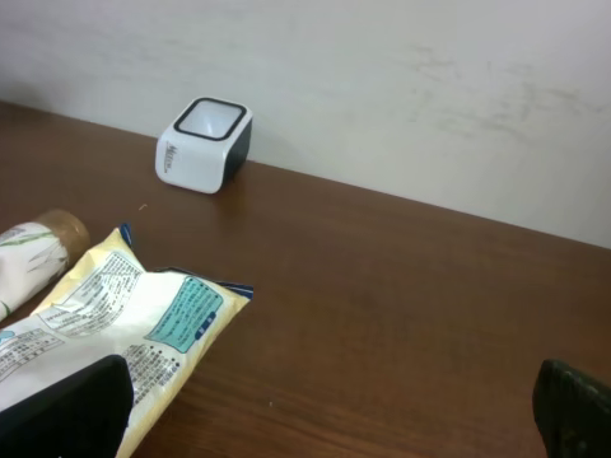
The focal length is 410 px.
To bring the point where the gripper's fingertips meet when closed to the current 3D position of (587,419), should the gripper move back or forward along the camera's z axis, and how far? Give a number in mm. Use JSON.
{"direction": "back", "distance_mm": 22}

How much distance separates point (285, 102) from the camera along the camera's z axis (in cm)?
60.8

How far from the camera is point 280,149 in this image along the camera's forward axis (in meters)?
0.644

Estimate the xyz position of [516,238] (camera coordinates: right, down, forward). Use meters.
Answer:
(0.300, 0.014, 0.569)

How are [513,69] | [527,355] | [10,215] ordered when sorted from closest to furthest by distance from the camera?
[527,355] → [10,215] → [513,69]

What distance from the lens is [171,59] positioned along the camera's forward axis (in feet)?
2.032

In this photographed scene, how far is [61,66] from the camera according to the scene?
0.668m

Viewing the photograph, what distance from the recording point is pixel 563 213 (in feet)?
1.916

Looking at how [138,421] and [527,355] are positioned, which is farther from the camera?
[527,355]

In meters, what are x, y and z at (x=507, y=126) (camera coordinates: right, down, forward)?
(0.278, -0.141, 0.550)

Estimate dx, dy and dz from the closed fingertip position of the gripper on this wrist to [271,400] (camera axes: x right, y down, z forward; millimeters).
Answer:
(-29, 84, 193)

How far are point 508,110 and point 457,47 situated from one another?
0.358ft

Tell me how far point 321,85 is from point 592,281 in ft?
1.453

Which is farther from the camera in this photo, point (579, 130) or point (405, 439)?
point (579, 130)

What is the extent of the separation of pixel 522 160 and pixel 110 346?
0.550 meters

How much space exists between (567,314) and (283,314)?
0.310 m

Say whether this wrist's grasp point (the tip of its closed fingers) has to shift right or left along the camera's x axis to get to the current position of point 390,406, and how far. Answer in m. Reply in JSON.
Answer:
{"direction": "right", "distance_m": 0.056}

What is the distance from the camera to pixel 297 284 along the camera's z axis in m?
0.405

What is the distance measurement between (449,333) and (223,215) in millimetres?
284

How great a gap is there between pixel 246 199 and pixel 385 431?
346 mm

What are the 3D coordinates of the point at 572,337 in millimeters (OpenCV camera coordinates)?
(267, 109, 395)

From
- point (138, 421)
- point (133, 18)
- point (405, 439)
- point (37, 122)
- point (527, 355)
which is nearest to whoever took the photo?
point (138, 421)

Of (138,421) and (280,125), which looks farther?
(280,125)

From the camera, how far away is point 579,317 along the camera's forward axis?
42.7 centimetres

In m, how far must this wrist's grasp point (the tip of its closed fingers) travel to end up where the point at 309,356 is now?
0.242

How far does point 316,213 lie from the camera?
0.540 meters

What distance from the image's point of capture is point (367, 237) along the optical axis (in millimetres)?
507
